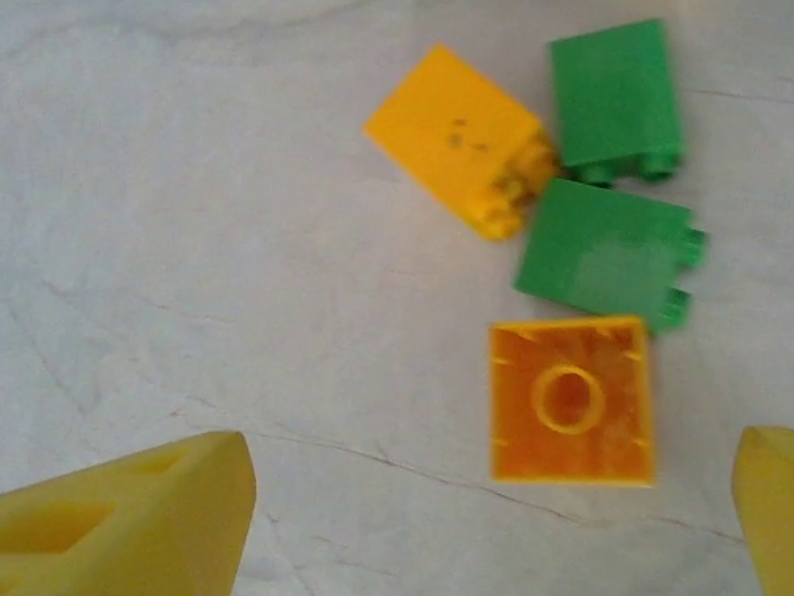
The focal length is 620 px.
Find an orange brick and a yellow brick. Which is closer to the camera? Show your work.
Orange brick: pixel (571, 399), depth ≈ 12.9 cm
Yellow brick: pixel (457, 160), depth ≈ 15.5 cm
Comparison: 12.9 < 15.5
Closer: orange brick
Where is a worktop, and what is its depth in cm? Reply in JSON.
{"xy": [189, 241], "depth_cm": 21.3}
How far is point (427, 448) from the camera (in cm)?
17.0
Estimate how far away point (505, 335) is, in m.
0.132
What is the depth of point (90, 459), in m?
0.202
